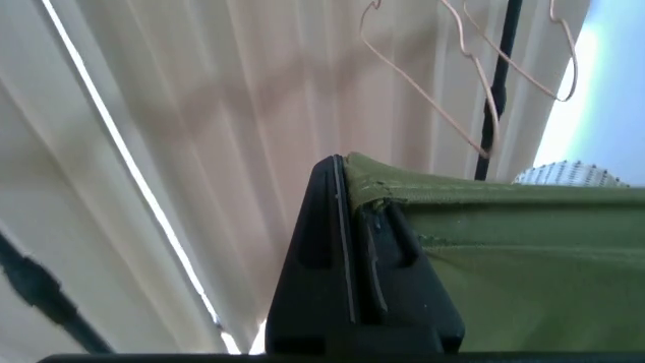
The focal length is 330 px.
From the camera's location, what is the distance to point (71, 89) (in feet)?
1.692

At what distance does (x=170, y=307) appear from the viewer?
857mm

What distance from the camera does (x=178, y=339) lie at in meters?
0.944

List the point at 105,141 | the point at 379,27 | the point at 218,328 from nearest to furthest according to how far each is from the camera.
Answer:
the point at 105,141 < the point at 379,27 < the point at 218,328

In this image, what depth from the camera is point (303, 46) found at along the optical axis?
0.676 m

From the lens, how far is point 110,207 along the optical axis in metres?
0.660

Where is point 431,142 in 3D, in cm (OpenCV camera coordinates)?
(33.6, -12.1, 101.2)

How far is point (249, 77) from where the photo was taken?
659 millimetres

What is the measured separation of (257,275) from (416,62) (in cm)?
72.1

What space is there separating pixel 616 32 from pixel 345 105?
3.036 feet

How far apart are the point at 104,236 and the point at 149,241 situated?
90 mm

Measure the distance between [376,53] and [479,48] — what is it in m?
0.375

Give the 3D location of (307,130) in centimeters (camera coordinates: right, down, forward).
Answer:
(-3.4, -12.1, 77.6)

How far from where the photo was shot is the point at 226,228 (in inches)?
32.26

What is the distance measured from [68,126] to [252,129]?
0.326 meters

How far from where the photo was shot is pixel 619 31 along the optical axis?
1.018 meters

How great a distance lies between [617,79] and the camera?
1064 mm

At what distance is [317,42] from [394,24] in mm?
199

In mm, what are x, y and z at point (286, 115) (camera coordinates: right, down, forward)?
(-80, -149, 735)

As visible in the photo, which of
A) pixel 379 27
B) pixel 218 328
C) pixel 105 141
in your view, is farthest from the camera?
pixel 218 328

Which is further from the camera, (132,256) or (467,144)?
(467,144)

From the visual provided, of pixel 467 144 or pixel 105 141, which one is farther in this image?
pixel 467 144

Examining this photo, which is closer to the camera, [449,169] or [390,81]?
[390,81]
